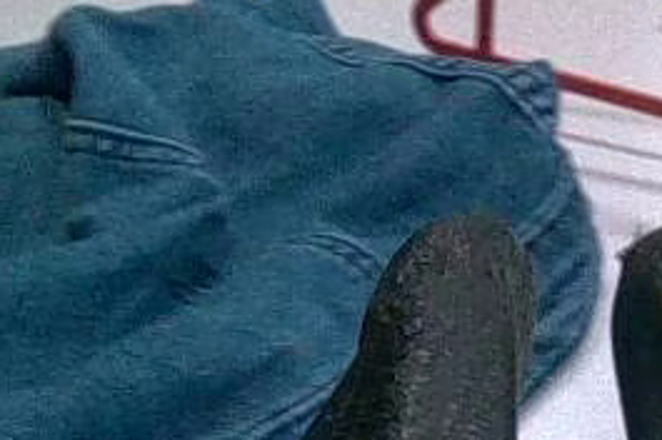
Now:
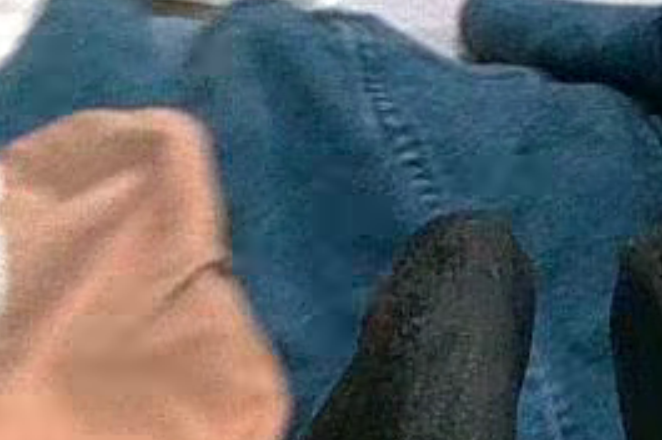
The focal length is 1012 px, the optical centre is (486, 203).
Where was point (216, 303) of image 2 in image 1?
out of view
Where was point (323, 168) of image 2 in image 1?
out of view
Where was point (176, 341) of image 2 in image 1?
out of view
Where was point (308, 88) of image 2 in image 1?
out of view
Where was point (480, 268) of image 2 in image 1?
on the gripper
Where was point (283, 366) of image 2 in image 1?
out of view
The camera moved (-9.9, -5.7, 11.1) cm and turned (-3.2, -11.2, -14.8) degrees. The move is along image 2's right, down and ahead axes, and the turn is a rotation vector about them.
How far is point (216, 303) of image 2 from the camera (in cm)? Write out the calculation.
Same point in image 1: out of view, so can't triangulate
Estimated depth ≈ 16.8 cm
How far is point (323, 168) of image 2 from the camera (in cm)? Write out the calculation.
Same point in image 1: out of view, so can't triangulate
Estimated depth ≈ 20.5 cm
